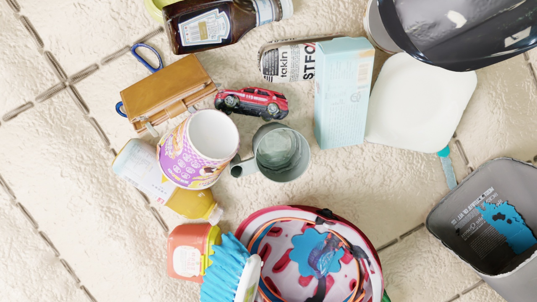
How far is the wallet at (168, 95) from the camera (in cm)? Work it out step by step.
Opposite edges: (129, 120), (204, 68)
Real size ~ 13.4 cm
Size in the image = sqrt((204 - 129)**2 + (120 - 68)**2) = 91 px
Focal length ~ 380 px
Distance from the camera = focal length * real size / size in the image = 380 * 13.4 / 91 = 56.0 cm
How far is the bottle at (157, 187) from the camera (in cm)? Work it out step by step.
Opposite edges: (119, 151), (220, 218)
Real size ~ 19.6 cm
Size in the image = sqrt((220 - 119)**2 + (218 - 151)**2) = 121 px
Distance from the camera = focal length * real size / size in the image = 380 * 19.6 / 121 = 61.6 cm
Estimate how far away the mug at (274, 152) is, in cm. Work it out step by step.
Opposite edges: (230, 161), (310, 161)
Real size ~ 12.7 cm
Size in the image = 310 - 230 = 80 px
Distance from the camera = focal length * real size / size in the image = 380 * 12.7 / 80 = 60.3 cm
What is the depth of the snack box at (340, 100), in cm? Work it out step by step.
Opposite edges: (345, 36), (343, 146)
Real size ~ 17.2 cm
Size in the image = sqrt((345 - 343)**2 + (146 - 36)**2) = 110 px
Distance from the camera = focal length * real size / size in the image = 380 * 17.2 / 110 = 59.4 cm
